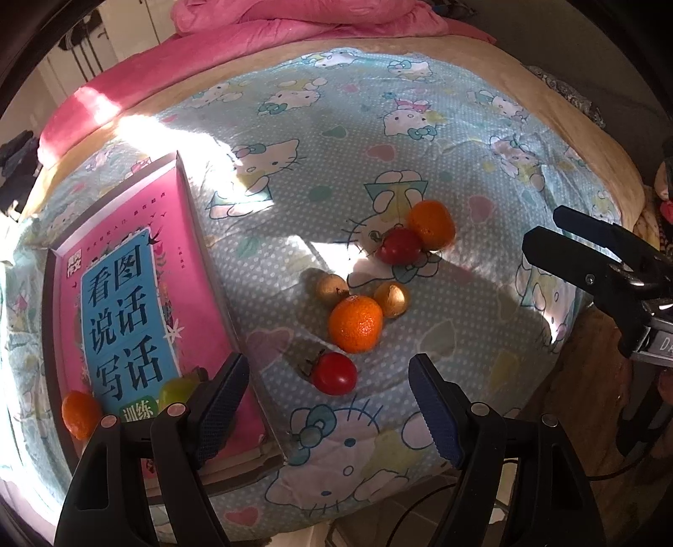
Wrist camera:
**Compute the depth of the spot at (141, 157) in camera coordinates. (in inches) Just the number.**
10.6

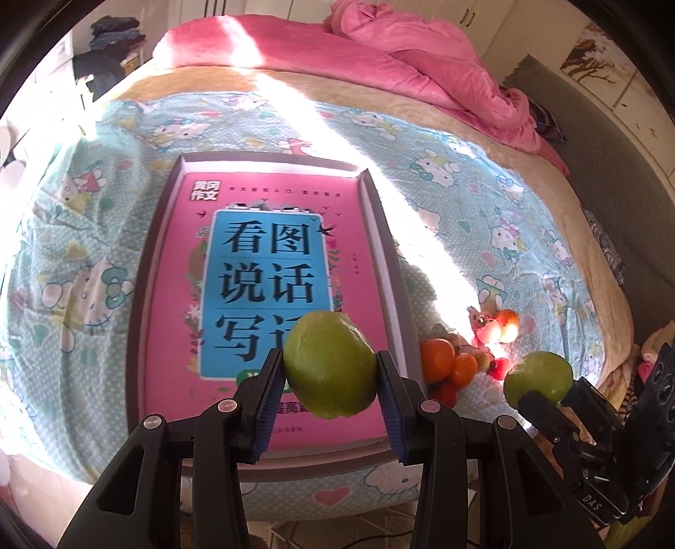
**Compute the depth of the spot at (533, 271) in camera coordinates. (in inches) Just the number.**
14.3

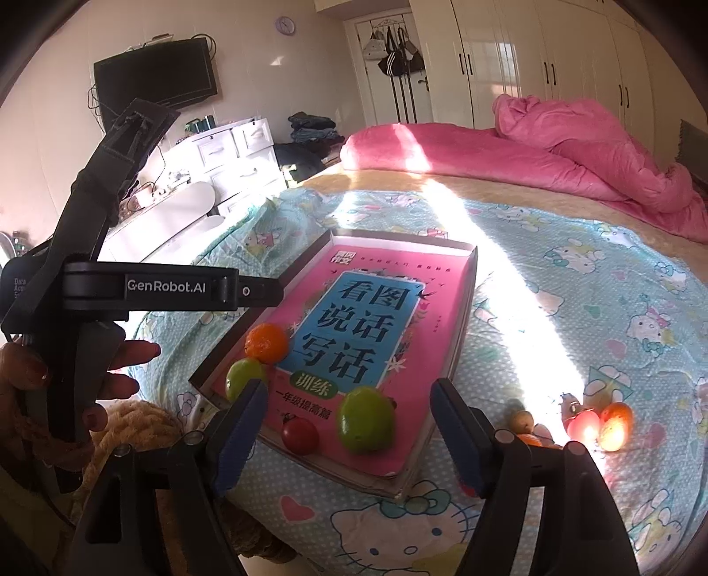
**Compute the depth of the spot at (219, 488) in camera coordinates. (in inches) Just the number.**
2.3

